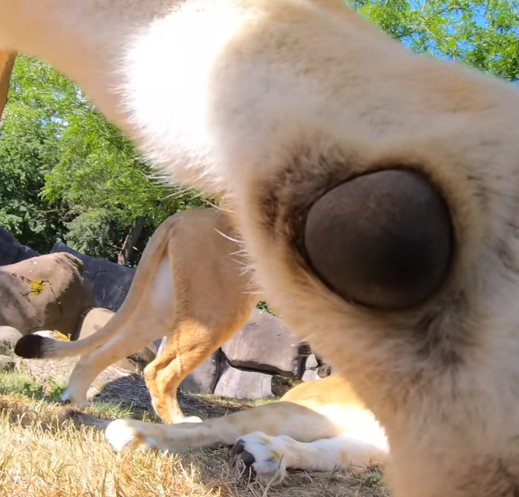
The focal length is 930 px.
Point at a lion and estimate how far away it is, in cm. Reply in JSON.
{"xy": [166, 307], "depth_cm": 433.9}
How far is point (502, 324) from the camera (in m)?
1.630
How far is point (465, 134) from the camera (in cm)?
165.5
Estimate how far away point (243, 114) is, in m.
1.695
